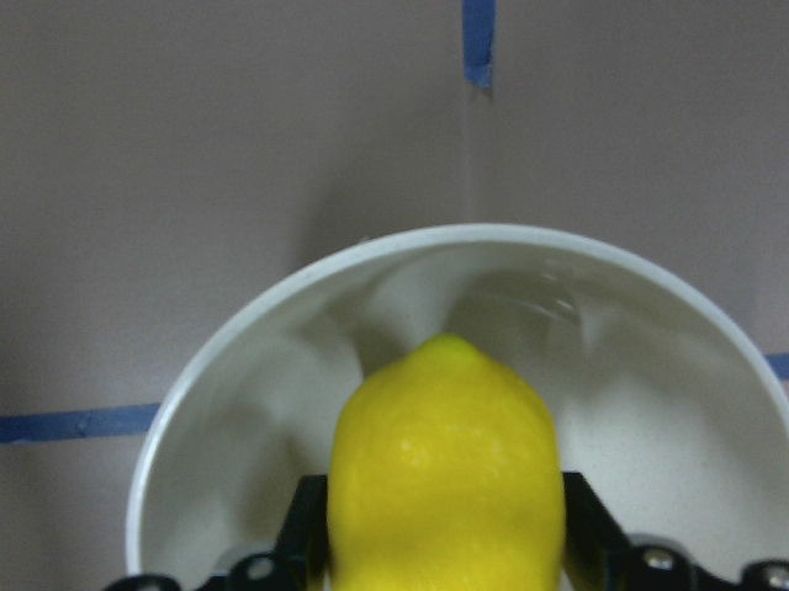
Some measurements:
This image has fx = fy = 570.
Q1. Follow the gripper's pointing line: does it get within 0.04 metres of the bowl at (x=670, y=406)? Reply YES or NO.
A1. NO.

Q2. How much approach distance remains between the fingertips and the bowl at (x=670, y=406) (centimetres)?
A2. 3.4 centimetres.

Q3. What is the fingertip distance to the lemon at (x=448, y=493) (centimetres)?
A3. 3.9 centimetres.

